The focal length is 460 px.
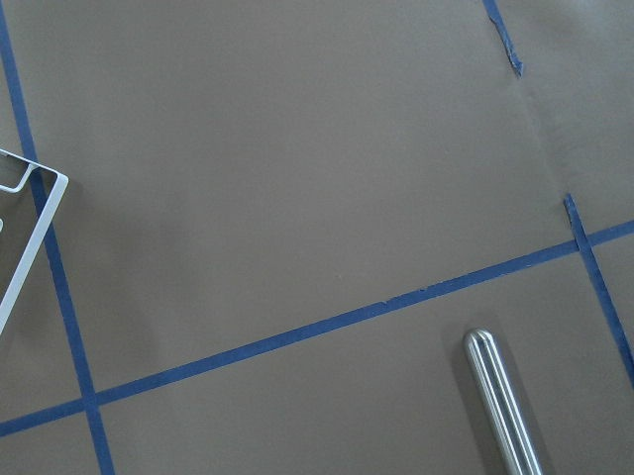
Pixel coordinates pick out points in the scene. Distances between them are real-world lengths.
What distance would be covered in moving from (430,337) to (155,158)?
10.24 inches

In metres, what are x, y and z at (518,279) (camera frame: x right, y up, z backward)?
(0.158, -0.031, -0.363)

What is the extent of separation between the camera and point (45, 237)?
362mm

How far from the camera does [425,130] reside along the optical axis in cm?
37.8

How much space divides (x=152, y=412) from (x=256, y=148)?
0.716 ft

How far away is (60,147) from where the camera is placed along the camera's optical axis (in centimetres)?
37.1

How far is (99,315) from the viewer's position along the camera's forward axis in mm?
355

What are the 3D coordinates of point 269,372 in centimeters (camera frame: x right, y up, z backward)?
(-3.6, -10.1, -35.1)

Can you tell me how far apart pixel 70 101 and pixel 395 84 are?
26.8 centimetres

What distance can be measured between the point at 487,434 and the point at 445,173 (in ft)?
0.670

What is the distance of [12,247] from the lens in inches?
14.14

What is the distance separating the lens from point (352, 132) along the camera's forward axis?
377 millimetres

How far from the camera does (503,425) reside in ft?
1.094

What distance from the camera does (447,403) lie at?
1.146 feet

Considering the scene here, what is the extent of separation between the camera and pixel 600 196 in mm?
373

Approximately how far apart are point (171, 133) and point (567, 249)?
1.086ft

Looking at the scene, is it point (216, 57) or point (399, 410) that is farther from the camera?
point (216, 57)

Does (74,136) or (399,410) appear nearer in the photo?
(399,410)

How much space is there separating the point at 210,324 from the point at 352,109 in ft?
0.678

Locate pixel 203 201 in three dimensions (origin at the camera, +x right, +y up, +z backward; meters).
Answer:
(-0.091, 0.031, -0.367)

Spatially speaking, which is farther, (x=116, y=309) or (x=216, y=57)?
(x=216, y=57)
